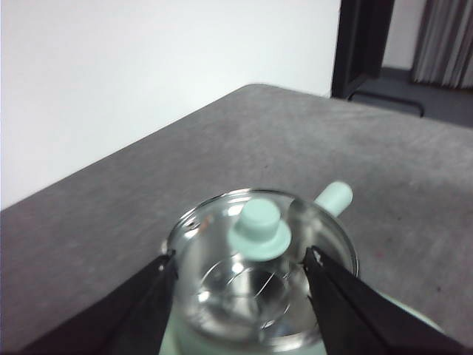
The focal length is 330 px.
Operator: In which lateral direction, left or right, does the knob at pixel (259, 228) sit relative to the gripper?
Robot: right
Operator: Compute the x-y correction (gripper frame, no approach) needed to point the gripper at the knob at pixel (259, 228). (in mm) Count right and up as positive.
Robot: (12, -53)
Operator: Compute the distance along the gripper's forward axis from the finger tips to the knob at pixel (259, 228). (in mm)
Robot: 118
